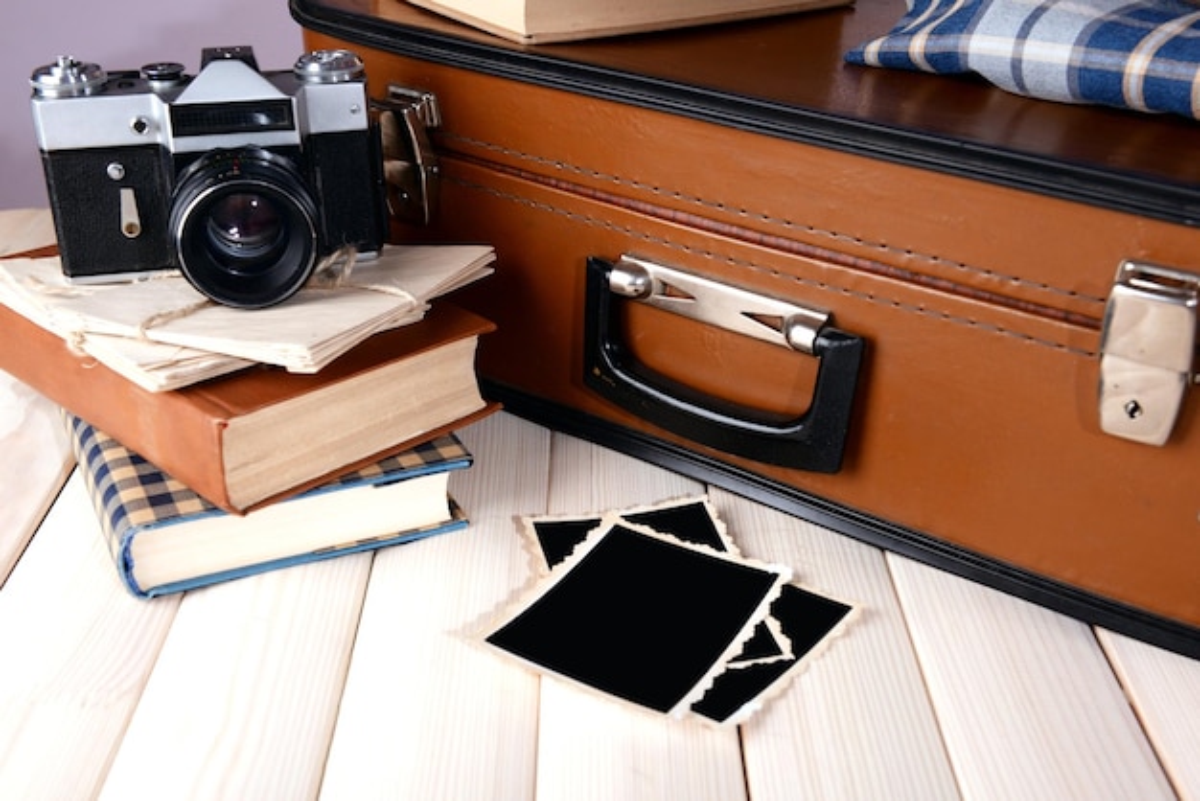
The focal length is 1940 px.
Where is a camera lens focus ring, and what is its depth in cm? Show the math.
Location: (244, 227)
Opposite edges: (219, 150), (269, 305)
Apparent size = sqrt((269 - 219)^2 + (305 - 150)^2) = 163 px
Real size ≈ 6.5 cm
Distance from the camera = focal length * real size / apparent size = 1940 * 6.5 / 163 = 77.4 cm
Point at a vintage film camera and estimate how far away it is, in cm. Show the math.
Location: (211, 169)
Opposite edges: (43, 165), (380, 177)
Apparent size = sqrt((380 - 43)^2 + (177 - 165)^2) = 337 px
Real size ≈ 13.5 cm
Distance from the camera = focal length * real size / apparent size = 1940 * 13.5 / 337 = 77.7 cm
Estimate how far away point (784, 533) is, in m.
0.807
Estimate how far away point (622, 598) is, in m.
0.752
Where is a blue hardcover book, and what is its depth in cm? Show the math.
Location: (271, 531)
Opposite edges: (102, 524), (459, 508)
Apparent size = sqrt((459 - 102)^2 + (524 - 508)^2) = 357 px
Real size ≈ 14.1 cm
Distance from the camera = focal length * real size / apparent size = 1940 * 14.1 / 357 = 76.6 cm
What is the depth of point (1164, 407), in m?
0.704
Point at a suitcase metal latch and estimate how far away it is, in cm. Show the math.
Location: (1147, 351)
Opposite edges: (1137, 441), (1158, 267)
Apparent size = sqrt((1158 - 1137)^2 + (441 - 267)^2) = 175 px
Real size ≈ 6.4 cm
Distance from the camera = focal length * real size / apparent size = 1940 * 6.4 / 175 = 70.9 cm
